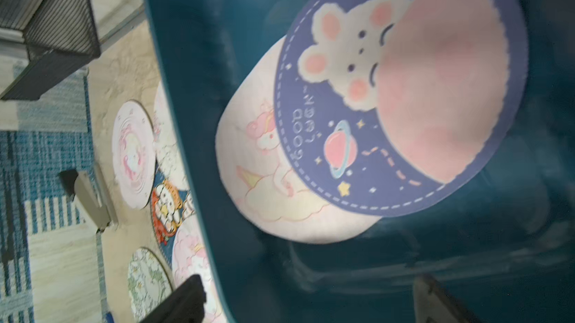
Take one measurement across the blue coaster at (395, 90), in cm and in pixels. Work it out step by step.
Real size ≈ 17.4 cm
Edge pixels: (275, 84), (524, 84)
Size in the image = 524 − 275 = 249 px
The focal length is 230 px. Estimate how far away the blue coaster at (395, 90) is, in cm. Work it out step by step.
Distance = focal length × real size ÷ size in the image = 230 × 17.4 ÷ 249 = 16.1 cm
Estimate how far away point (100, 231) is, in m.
0.470
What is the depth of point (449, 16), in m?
0.141
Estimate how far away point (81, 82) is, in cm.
58.0
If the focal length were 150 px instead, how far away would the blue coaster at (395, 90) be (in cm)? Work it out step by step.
Distance = focal length × real size ÷ size in the image = 150 × 17.4 ÷ 249 = 10.5 cm
